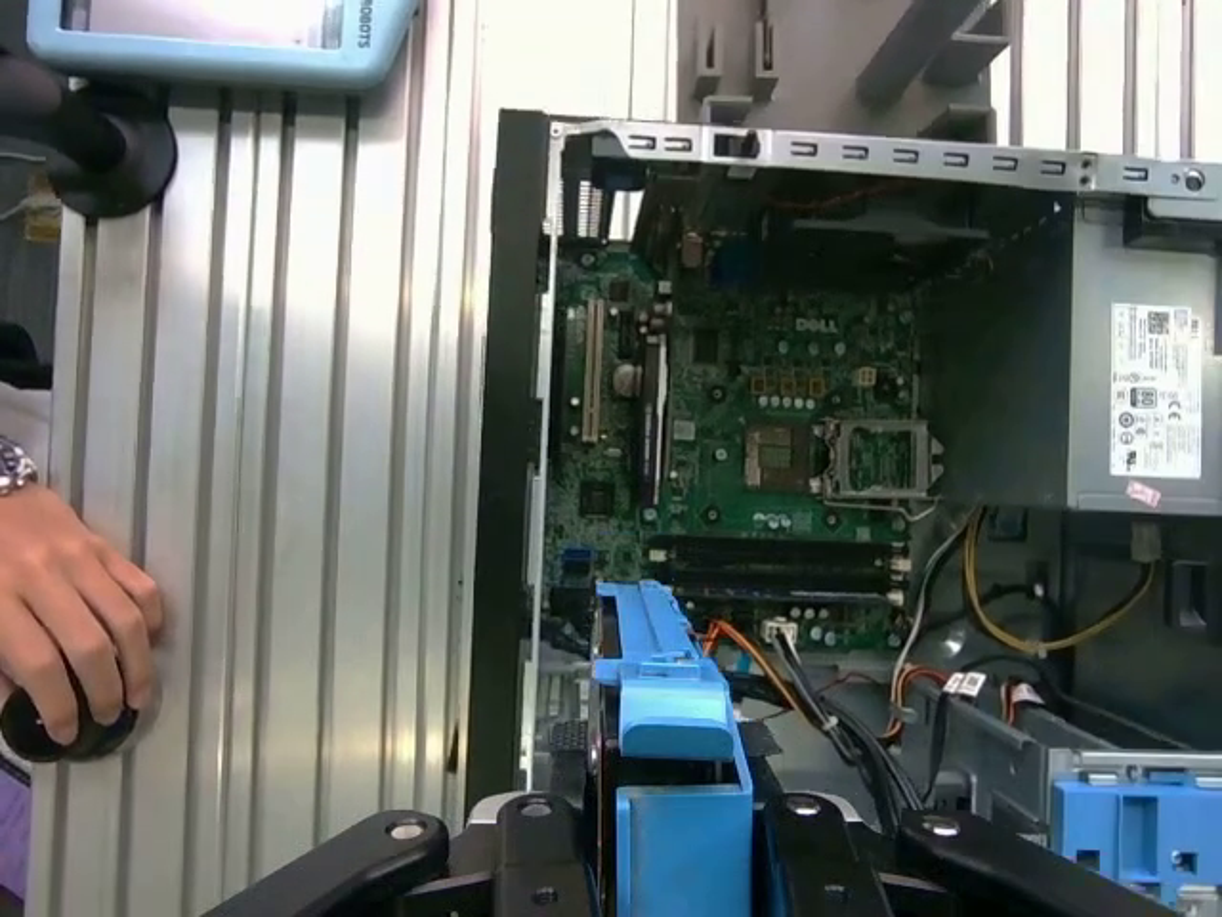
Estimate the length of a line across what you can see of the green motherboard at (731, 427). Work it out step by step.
Real size: about 20.1 cm
Edges: (711, 616), (747, 292)
Size in pixels = sqrt((747 - 711)^2 + (616 - 292)^2) = 326 px
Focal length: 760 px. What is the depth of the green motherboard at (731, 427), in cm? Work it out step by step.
Distance = focal length * real size / size in pixels = 760 * 20.1 / 326 = 46.9 cm
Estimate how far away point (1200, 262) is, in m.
0.34
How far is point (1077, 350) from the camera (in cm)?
33.6
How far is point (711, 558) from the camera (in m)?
0.46
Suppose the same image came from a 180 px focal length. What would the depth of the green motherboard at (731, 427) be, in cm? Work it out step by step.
Distance = focal length * real size / size in pixels = 180 * 20.1 / 326 = 11.1 cm
